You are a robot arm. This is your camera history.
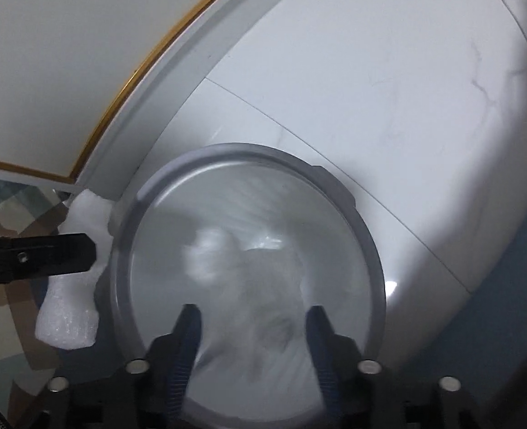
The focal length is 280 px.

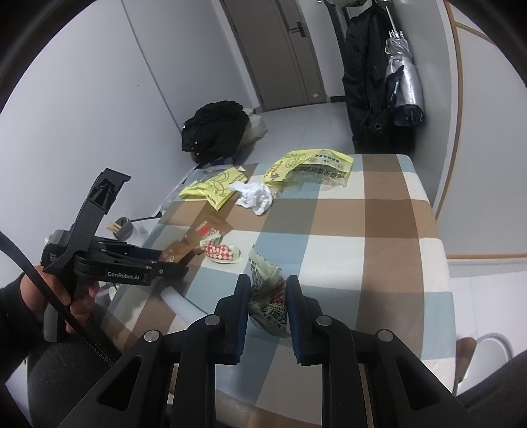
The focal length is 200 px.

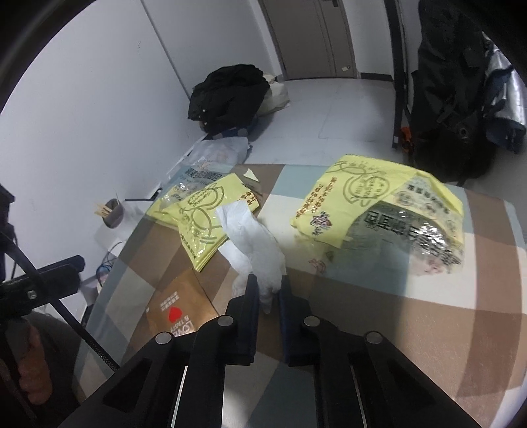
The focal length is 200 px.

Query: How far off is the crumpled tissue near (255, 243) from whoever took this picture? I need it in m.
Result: 0.13m
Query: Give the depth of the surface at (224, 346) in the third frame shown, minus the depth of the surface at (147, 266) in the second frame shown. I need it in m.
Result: -0.11m
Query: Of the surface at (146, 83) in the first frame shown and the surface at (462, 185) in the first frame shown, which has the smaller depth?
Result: The surface at (462, 185) in the first frame shown
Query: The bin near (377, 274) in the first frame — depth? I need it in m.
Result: 0.15m
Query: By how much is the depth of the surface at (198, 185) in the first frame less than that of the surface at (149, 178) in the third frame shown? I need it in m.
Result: 0.74m
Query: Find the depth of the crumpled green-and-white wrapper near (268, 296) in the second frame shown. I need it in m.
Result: 0.12m
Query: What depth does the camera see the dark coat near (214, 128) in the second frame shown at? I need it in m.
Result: 1.10m
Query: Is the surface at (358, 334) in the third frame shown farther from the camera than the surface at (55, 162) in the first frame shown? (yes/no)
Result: No
